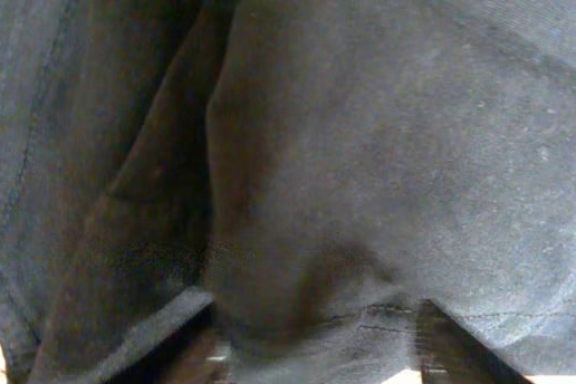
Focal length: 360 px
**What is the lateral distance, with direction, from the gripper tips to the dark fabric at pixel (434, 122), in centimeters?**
right 2.9

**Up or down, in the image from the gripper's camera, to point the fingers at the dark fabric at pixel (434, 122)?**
up

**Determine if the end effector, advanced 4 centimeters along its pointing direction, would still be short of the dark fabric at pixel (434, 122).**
nope

